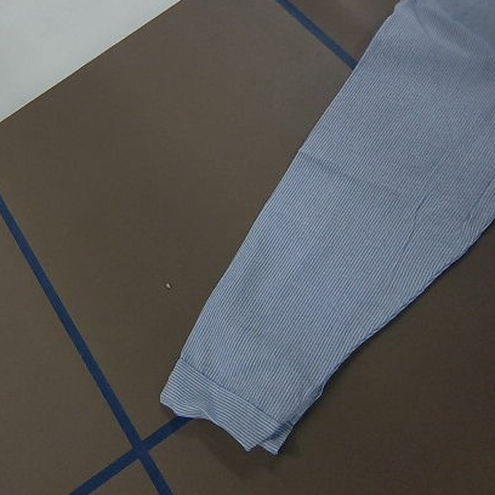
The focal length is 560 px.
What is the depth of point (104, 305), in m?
0.56
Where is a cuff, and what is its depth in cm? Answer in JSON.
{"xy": [235, 409], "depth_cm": 48.9}
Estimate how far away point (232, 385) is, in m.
0.51
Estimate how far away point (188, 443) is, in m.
0.50
